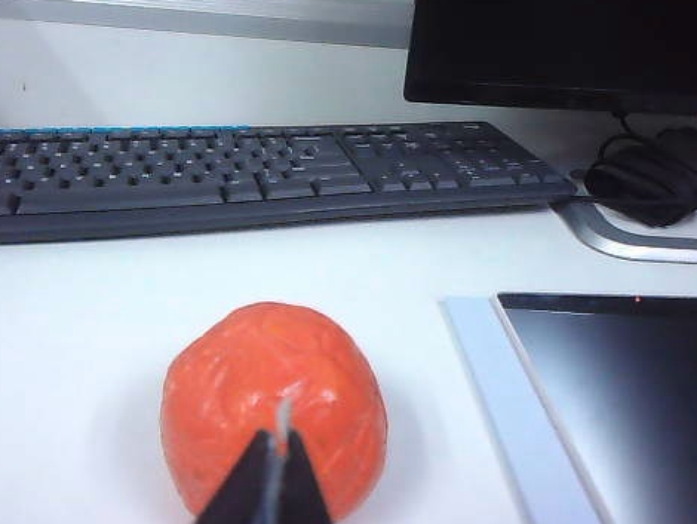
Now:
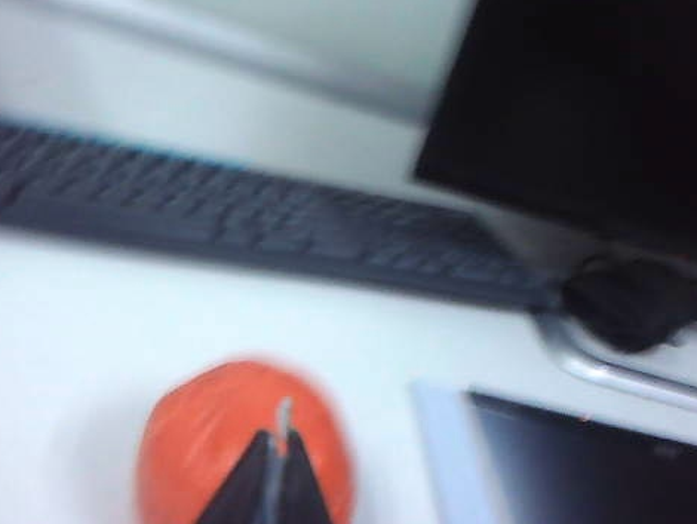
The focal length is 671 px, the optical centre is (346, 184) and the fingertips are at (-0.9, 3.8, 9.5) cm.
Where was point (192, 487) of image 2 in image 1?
[212, 434]
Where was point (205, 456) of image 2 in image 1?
[220, 402]
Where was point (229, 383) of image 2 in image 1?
[235, 331]
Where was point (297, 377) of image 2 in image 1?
[305, 312]
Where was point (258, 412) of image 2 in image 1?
[267, 353]
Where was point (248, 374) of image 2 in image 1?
[253, 318]
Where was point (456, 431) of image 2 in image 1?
[495, 335]
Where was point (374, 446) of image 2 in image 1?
[410, 364]
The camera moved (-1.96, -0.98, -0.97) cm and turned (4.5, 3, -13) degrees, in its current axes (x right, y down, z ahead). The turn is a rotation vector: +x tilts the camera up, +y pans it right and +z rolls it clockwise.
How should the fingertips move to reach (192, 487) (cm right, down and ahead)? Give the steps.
Match in image 1: (212, 434)
Lens distortion: small
Corrected for the turn = (212, 434) rotated by (-4.5, -3, 13) degrees = (109, 457)
Parallax in x = 109 − 192 = -83 px
Pixels from centre = 109 − 346 = -237 px
Depth = (focal length × move right − pixels from centre × move ahead) / parallax = (671 × (-1.96) − (-237) × (-0.97)) / (-83) = (-1315.16 − 229.89) / (-83) = -1545.05 / (-83) = 18.6 cm
Right of the camera = (x − centre x) × depth / focal length = (192 − 346) × 18.6 / 671 = -4.3 cm
Down from the camera = (y − centre y) × depth / focal length = (487 − 184) × 18.6 / 671 = 8.4 cm
Offset = (right, down, depth) − fingertips = (-4.3, 8.4, 18.6) − (-0.9, 3.8, 9.5) = (-3.4, 4.6, 9.1) cm
Would closing now pinch that exact spot? no
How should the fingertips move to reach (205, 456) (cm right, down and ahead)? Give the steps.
Match in image 1: (220, 402)
Lens distortion: small
Corrected for the turn = (220, 402) rotated by (-4.5, -3, 13) degrees = (125, 425)
Parallax in x = 125 − 205 = -80 px
Pixels from centre = 125 − 346 = -221 px
Depth = (focal length × move right − pixels from centre × move ahead) / parallax = (671 × (-1.96) − (-221) × (-0.97)) / (-80) = (-1315.16 − 214.37) / (-80) = -1529.53 / (-80) = 19.1 cm
Right of the camera = (x − centre x) × depth / focal length = (205 − 346) × 19.1 / 671 = -4.0 cm
Down from the camera = (y − centre y) × depth / focal length = (456 − 184) × 19.1 / 671 = 7.7 cm
Offset = (right, down, depth) − fingertips = (-4.0, 7.7, 19.1) − (-0.9, 3.8, 9.5) = (-3.1, 3.9, 9.6) cm
Would closing now pinch that exact spot? no
